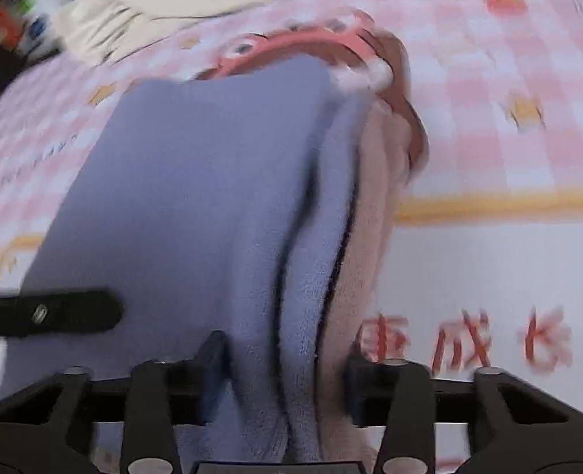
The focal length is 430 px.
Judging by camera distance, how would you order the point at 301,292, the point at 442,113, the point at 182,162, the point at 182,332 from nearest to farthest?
the point at 301,292, the point at 182,332, the point at 182,162, the point at 442,113

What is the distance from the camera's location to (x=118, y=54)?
44.8cm

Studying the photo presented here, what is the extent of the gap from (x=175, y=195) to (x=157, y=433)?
0.128 metres

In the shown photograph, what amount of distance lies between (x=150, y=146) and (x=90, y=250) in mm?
59

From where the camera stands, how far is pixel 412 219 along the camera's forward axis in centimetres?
21.0

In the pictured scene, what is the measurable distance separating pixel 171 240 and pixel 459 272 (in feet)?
0.414

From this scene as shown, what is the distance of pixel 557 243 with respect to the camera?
17.6 centimetres

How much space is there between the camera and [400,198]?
21.9 centimetres

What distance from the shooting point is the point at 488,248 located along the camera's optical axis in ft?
0.616

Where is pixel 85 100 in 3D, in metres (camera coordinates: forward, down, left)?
(0.422, -0.151, 0.225)

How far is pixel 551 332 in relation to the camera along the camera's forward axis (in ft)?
0.514

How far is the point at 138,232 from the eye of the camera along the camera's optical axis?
17.4cm

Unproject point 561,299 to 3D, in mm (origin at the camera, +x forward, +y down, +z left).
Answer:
(162, 27, -119)

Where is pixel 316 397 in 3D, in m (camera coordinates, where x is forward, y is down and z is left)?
(0.107, 0.042, -0.007)

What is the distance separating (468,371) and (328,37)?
0.273 meters

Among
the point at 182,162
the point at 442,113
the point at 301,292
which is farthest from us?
the point at 442,113

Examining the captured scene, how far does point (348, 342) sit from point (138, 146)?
5.81 inches

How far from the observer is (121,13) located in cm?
45.0

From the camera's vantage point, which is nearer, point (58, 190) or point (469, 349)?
point (469, 349)

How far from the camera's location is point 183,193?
17.8 centimetres

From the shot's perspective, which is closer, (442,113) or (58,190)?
(442,113)

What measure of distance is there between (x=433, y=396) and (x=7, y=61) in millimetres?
826

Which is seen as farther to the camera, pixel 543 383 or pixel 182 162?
pixel 182 162
